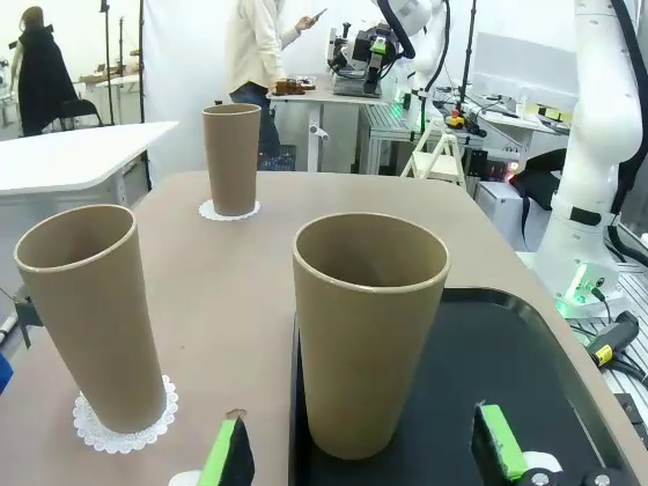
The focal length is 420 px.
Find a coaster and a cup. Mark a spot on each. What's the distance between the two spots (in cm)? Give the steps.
Coaster: at (101, 439), depth ≈ 26.6 cm
Cup: at (368, 271), depth ≈ 27.5 cm
Offset in the image plane ≈ 24.5 cm
Depth offset = 27.5 − 26.6 = 0.9 cm
Total distance = √(offset in the image plane² + depth offset²) = √(24.5² + 0.9²) = 24.5 cm
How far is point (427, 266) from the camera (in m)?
0.248
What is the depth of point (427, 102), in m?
2.012
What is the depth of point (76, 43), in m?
3.068
